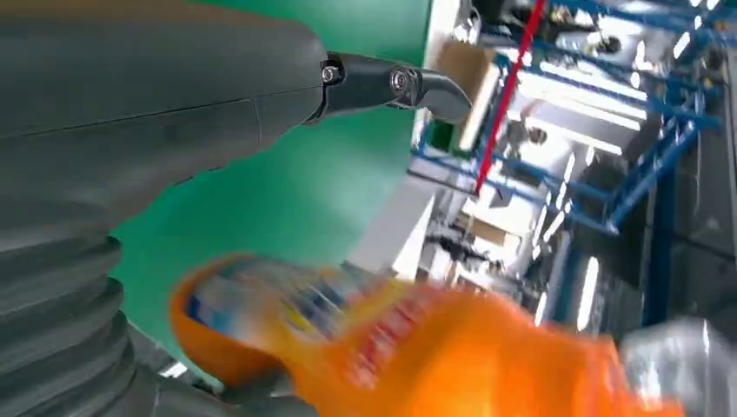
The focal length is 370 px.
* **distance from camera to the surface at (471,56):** 99.2 cm
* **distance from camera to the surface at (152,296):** 40.7 cm
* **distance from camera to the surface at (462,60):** 99.4 cm
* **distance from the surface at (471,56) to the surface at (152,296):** 92.4 cm
